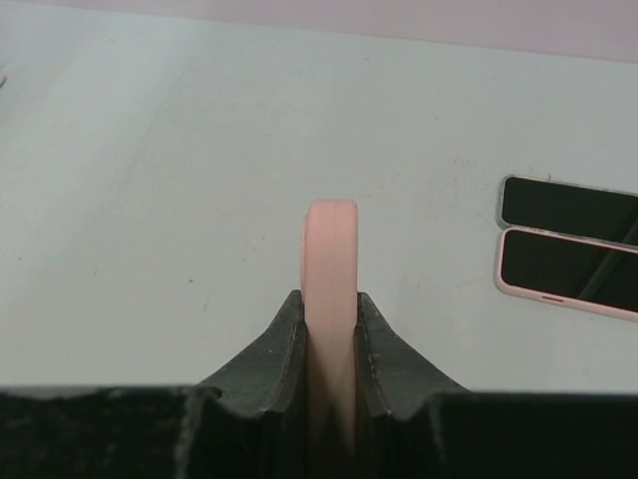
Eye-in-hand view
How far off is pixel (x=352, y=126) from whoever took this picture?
approximately 61cm
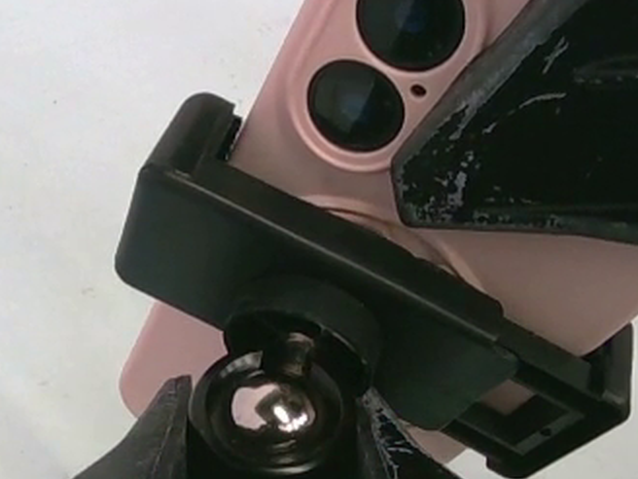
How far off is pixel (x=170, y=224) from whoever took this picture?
approximately 13cm
